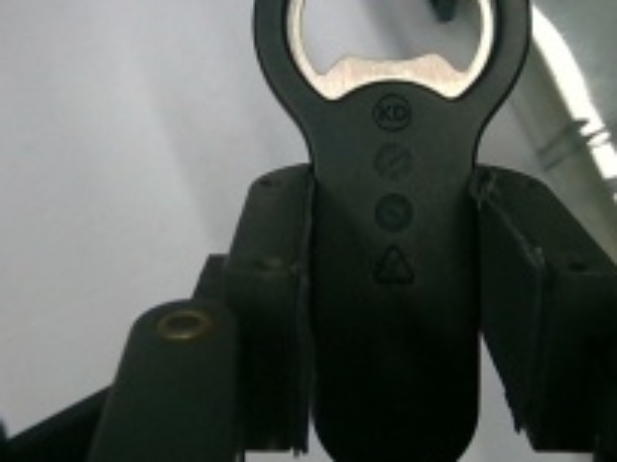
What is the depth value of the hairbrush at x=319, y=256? I'd need a view that shows the hairbrush, and this one doesn't.
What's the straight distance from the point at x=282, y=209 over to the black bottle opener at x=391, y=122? 2.1 centimetres
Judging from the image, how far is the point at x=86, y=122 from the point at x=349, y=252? 12.4 centimetres
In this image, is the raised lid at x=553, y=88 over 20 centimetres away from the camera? No raised lid in view, so I can't say.
